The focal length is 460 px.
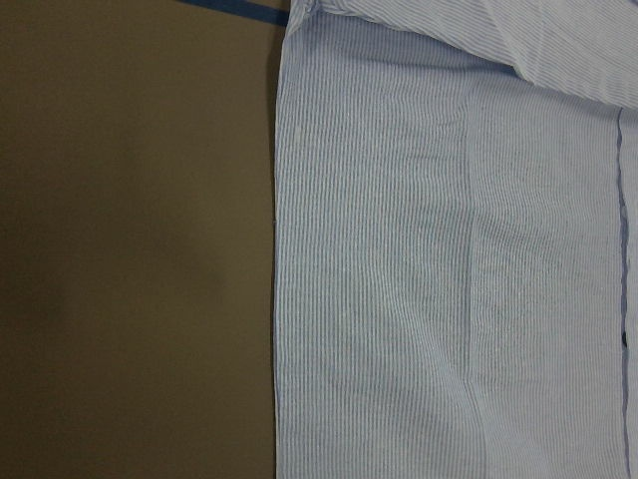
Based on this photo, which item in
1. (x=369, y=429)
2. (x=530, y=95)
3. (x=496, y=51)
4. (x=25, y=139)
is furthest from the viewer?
(x=530, y=95)

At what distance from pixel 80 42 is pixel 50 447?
0.209 m

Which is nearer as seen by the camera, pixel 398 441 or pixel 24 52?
pixel 24 52

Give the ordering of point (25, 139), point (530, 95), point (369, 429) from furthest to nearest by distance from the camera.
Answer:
point (530, 95) → point (369, 429) → point (25, 139)

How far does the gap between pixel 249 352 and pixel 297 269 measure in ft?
0.177

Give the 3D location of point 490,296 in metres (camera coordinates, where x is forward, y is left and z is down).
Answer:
(0.308, -0.114, 0.036)

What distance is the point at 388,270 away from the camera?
0.286 meters

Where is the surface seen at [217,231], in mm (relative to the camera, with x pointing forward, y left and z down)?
(260, 57, -6)

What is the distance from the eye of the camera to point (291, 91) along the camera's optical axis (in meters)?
0.277

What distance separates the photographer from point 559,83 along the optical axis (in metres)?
0.331

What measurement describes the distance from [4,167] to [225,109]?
0.116m

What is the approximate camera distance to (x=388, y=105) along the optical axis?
0.969 feet

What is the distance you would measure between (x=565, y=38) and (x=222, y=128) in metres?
0.258

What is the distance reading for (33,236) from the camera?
0.233m

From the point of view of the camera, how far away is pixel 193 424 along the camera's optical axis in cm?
25.0

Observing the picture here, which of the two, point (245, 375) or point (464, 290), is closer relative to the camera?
point (245, 375)

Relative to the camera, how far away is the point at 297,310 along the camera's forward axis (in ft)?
0.881

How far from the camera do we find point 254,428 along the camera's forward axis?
25.9 centimetres

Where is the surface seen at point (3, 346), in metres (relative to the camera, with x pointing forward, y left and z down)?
(0.226, 0.155, 0.051)

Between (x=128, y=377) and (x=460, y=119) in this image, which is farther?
(x=460, y=119)

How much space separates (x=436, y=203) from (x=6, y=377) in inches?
10.14

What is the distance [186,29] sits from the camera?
10.29 inches

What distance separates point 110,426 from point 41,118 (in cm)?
16.2
